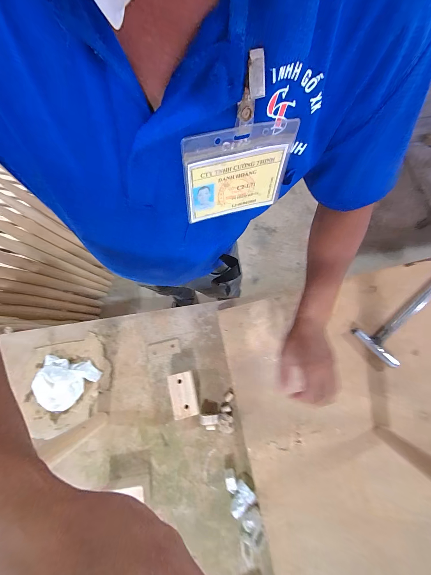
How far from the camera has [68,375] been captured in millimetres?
528

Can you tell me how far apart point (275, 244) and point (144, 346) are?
3.969 ft

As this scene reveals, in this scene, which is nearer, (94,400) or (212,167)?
(212,167)

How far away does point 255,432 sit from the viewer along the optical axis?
0.524 metres

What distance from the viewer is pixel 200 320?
2.021ft

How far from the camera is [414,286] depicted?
549 millimetres

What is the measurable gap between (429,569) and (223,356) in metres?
0.513

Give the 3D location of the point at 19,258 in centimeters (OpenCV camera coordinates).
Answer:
(-74.7, -10.9, 91.4)

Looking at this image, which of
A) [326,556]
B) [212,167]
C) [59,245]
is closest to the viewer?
[212,167]

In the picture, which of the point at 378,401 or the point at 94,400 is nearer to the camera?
the point at 378,401

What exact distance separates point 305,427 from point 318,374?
0.630ft

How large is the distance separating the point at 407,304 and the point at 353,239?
280mm

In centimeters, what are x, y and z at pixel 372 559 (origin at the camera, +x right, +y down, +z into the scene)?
(28.7, 49.6, 43.8)

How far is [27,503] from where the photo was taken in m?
0.118

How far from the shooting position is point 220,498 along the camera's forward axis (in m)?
0.509

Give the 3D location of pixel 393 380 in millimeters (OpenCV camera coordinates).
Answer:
(387, 202, 523)

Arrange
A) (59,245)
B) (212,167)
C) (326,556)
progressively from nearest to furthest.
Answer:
(212,167)
(326,556)
(59,245)

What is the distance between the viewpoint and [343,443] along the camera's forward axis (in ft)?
1.637

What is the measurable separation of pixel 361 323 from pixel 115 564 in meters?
0.583

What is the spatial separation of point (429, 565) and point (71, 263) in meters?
1.418

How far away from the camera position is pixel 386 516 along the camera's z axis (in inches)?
17.84

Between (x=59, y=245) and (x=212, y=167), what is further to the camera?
(x=59, y=245)

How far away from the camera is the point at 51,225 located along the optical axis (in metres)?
1.016
